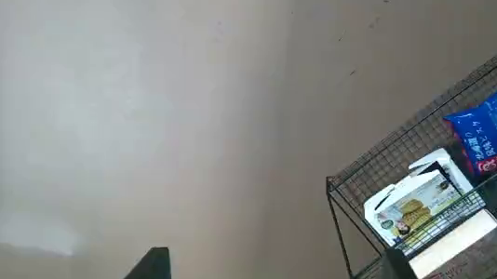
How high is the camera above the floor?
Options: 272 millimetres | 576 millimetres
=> 576 millimetres
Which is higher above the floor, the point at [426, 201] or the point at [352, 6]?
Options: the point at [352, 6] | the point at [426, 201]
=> the point at [426, 201]
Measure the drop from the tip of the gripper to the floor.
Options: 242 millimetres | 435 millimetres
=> 435 millimetres
